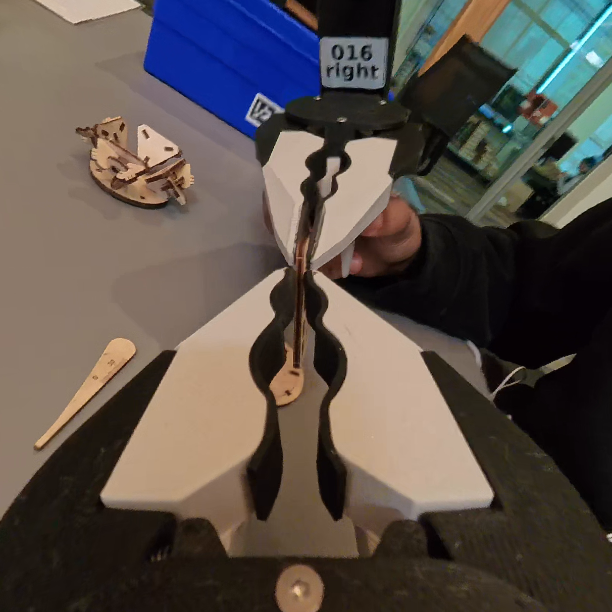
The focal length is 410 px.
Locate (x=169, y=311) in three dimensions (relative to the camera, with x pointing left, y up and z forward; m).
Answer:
(0.073, -0.003, 0.219)

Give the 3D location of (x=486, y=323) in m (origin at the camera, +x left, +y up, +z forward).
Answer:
(-0.174, -0.018, 0.391)

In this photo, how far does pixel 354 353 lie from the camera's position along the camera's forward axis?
0.313ft

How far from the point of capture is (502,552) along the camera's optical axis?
2.24 inches

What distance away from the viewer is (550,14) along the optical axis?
493.6 cm

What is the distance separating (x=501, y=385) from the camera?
0.388 m

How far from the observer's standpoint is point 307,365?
0.249 meters

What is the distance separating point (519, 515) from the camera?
62 millimetres

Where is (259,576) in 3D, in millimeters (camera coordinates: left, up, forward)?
(6, -34, 51)

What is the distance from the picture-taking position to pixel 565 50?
16.298 feet

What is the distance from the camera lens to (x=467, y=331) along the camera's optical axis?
1.276 ft

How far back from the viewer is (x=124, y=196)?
0.846 feet
